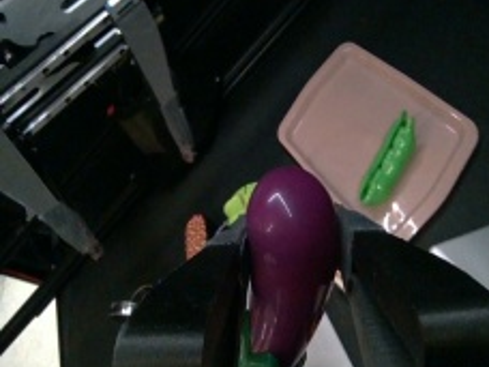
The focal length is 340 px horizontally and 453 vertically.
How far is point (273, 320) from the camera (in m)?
0.12
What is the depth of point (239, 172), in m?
0.49
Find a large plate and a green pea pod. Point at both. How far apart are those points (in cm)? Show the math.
Large plate: pixel (445, 153), depth ~ 36.1 cm
Green pea pod: pixel (389, 162), depth ~ 36.7 cm
Offset in the image plane ~ 5.9 cm
Depth offset = 36.7 - 36.1 = 0.6 cm
Total distance = sqrt(offset in the image plane**2 + depth offset**2) = sqrt(5.9**2 + 0.6**2) = 5.9 cm
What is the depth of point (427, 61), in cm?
41.8
